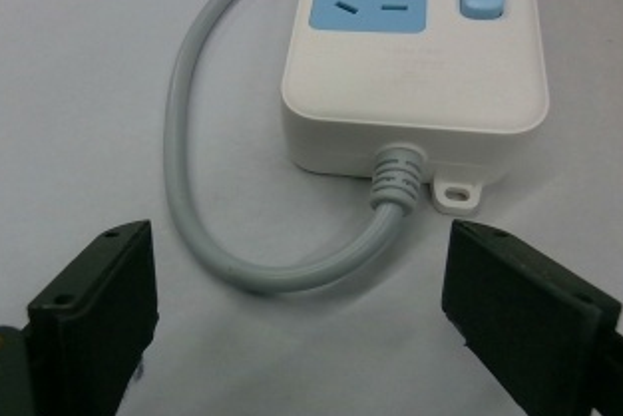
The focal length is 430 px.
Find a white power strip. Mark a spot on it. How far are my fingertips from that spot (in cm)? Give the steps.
Where the fingertips would meet: at (303, 245), depth ≈ 11.4 cm
White power strip: at (415, 72), depth ≈ 11.7 cm
Forward = object depth - fingertip depth = 11.7 - 11.4 = 0.3 cm
Right of the fingertips ≈ 3.1 cm
Down from the fingertips ≈ -4.7 cm
Distance = sqrt(forward^2 + right^2 + down^2) = sqrt(0.3^2 + 3.1^2 + (-4.7)^2) = 5.6 cm
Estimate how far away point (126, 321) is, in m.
0.078
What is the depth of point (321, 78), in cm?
12.0
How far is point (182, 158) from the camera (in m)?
0.148
